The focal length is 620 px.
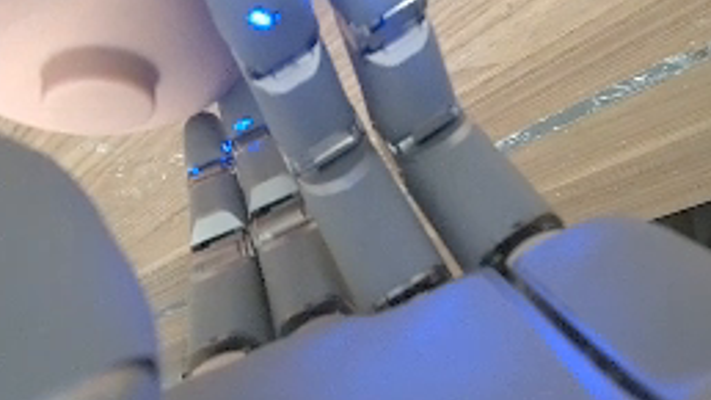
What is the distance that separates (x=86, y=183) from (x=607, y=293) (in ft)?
0.979

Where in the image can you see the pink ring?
[89, 6]

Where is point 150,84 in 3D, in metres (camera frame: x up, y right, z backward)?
(0.024, -0.048, -0.137)

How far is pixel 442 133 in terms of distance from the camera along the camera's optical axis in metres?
0.119

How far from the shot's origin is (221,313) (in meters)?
0.121

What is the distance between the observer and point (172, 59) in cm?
13.7

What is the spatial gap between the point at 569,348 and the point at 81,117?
11.7 cm

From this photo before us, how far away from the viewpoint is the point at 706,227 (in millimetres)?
523

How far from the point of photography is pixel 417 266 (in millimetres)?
105

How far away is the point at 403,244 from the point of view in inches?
4.25

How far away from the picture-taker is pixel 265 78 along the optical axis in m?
0.109

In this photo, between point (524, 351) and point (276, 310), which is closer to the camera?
point (524, 351)

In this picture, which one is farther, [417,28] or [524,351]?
[417,28]

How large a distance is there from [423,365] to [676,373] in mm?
26

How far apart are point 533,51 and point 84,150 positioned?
209 mm

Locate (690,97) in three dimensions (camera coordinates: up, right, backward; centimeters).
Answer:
(5.0, 17.4, -34.1)

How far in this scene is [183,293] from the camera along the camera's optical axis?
21.01 inches
